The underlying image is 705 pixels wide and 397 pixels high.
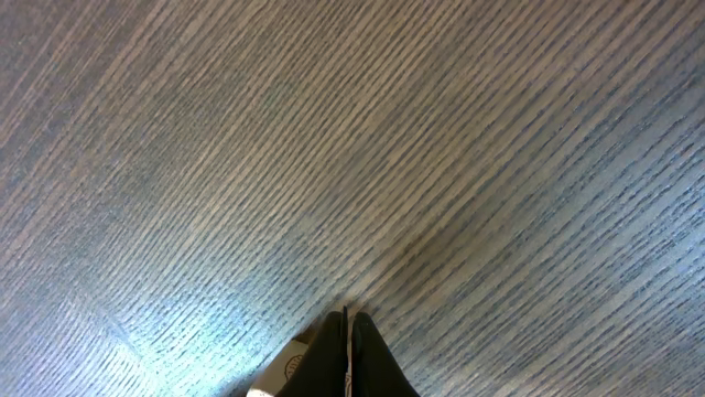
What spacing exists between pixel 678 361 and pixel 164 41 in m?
0.190

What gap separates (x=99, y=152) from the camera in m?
0.132

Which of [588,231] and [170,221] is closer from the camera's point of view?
[588,231]

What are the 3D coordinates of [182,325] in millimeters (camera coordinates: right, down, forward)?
(-60, 46, 128)

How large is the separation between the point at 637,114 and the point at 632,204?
1.01 inches

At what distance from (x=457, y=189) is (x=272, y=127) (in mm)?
63

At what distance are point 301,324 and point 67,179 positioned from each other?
4.13 inches

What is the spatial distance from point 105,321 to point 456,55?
15.6 centimetres

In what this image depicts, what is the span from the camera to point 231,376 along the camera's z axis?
0.125 metres

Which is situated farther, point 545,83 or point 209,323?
point 209,323

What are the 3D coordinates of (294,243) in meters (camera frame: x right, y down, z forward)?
(-0.018, 0.015, 0.119)

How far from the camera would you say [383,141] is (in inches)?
4.45

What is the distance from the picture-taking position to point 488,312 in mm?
109

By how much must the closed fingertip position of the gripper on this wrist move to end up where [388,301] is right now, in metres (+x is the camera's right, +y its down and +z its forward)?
(0.013, -0.002, 0.020)

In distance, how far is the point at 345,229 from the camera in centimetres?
11.6

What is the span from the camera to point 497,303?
109 millimetres

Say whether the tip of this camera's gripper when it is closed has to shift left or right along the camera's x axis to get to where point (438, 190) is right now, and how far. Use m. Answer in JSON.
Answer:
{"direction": "right", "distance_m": 0.028}

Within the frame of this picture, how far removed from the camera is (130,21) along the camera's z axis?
0.419ft

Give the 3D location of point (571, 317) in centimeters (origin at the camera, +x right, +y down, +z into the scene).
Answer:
(6.6, 3.5, 10.5)

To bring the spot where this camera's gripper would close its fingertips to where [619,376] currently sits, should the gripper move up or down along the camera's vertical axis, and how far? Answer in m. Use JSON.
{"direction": "down", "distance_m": 0.017}

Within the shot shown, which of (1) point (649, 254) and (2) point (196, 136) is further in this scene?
(2) point (196, 136)

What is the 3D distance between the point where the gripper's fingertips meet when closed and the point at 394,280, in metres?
0.026

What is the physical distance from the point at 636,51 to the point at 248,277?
0.447 feet

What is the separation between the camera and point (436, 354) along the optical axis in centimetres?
11.2

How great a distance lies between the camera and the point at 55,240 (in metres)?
0.137
